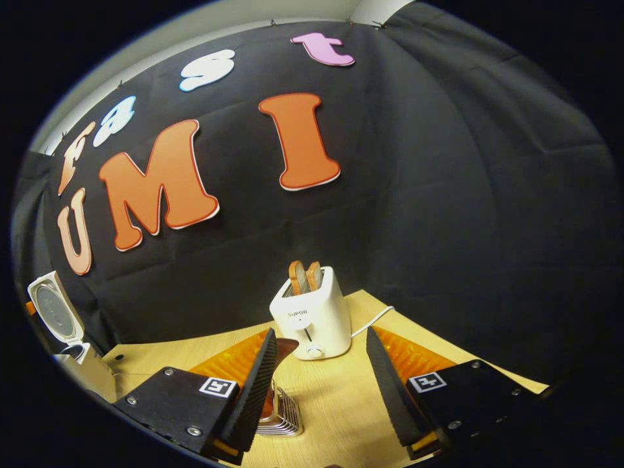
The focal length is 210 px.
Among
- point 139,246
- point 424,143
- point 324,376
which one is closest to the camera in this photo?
point 324,376

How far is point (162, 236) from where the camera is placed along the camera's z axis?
42.2 cm

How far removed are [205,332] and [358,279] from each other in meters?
0.521

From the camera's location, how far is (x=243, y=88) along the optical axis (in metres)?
0.418

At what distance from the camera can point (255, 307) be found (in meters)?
0.534

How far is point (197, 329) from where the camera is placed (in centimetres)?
50.3

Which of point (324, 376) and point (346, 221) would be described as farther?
point (346, 221)

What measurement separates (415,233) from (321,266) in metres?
0.279

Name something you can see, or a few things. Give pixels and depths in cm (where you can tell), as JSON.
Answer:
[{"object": "ribbed metal chopstick holder", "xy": [281, 417]}, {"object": "pale wood-grain table", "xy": [346, 409]}, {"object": "smooth white toaster", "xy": [311, 314], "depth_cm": 32.2}, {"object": "glossy brown wooden spoon", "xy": [286, 347]}]

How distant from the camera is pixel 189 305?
1.573ft

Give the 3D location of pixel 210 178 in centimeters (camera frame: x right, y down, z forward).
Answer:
(-24.1, -15.0, 43.2)

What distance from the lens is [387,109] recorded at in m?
0.492

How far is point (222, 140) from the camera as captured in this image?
425 millimetres

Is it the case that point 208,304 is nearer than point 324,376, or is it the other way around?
point 324,376

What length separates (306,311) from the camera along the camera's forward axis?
0.323m

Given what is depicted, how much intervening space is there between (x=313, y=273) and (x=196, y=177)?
0.369 meters

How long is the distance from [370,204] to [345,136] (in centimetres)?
22.5

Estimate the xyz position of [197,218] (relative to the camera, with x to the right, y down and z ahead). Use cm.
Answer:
(-26.9, -4.4, 43.5)
